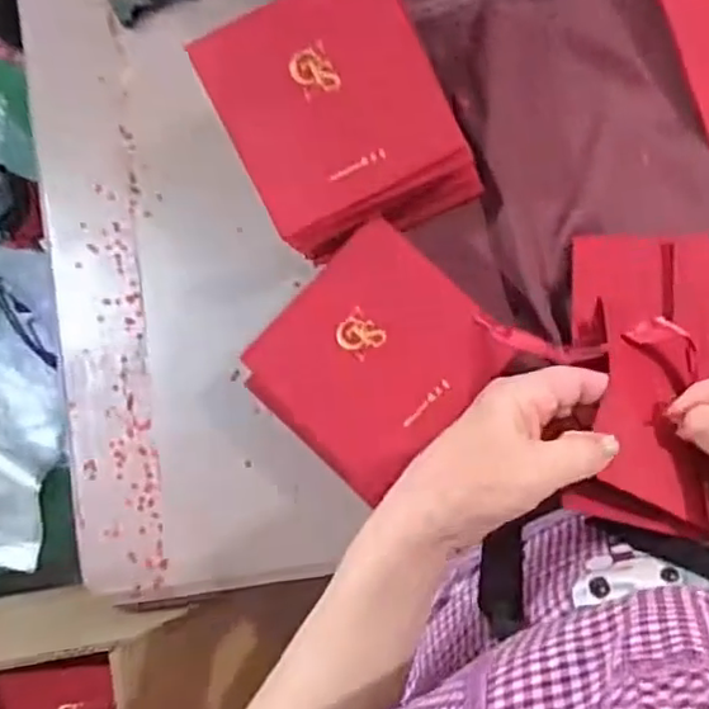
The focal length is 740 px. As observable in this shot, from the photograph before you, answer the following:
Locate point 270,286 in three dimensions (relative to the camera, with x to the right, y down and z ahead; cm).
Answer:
(-6.0, -5.7, 65.0)

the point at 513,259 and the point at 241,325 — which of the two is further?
the point at 241,325

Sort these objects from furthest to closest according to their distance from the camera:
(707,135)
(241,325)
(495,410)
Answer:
(241,325)
(707,135)
(495,410)

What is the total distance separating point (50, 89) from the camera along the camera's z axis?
0.673m

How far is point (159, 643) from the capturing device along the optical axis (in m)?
0.581

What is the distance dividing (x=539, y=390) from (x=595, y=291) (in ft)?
0.581

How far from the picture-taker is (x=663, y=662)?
198 millimetres

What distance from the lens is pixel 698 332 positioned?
481 millimetres

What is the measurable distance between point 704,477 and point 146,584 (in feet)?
1.419

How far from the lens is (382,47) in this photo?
0.510 m

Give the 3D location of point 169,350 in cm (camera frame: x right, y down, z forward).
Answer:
(-13.5, -0.3, 63.6)

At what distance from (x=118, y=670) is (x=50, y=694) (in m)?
0.328

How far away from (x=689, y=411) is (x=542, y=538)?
12.9 cm

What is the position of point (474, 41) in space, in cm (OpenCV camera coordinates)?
(9.3, -23.1, 54.2)

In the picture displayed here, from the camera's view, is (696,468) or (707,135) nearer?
(696,468)

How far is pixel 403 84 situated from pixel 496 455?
11.55 inches

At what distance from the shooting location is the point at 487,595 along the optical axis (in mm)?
391

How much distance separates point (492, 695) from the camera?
0.237 metres

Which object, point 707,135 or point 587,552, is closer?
point 587,552

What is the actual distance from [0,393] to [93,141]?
0.357 m

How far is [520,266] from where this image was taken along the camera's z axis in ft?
1.732

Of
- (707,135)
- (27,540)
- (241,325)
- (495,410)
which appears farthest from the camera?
(27,540)

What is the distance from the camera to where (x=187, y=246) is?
2.119 feet
